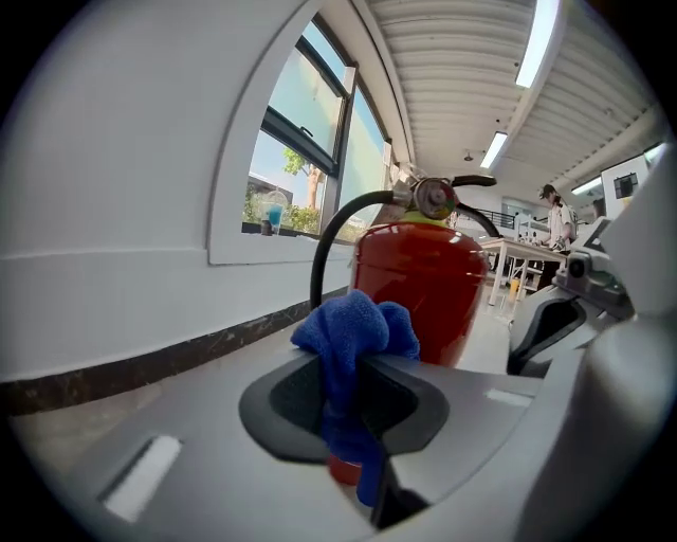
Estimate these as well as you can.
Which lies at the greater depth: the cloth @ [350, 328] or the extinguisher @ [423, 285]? The extinguisher.
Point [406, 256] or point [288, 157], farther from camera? Point [288, 157].
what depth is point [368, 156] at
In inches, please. 77.5 inches.
